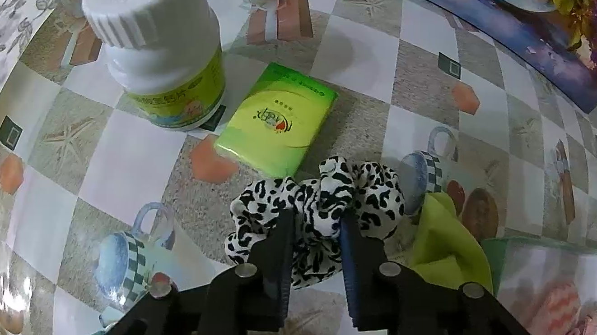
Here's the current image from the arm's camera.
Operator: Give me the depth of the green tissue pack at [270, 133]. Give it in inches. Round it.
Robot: 6in
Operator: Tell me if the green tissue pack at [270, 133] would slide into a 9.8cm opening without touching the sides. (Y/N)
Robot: Y
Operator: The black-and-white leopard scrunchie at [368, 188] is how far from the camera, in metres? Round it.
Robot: 0.13m
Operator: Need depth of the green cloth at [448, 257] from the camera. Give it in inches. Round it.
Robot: 5in
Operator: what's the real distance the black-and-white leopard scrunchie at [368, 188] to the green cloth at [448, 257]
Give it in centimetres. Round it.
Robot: 7cm
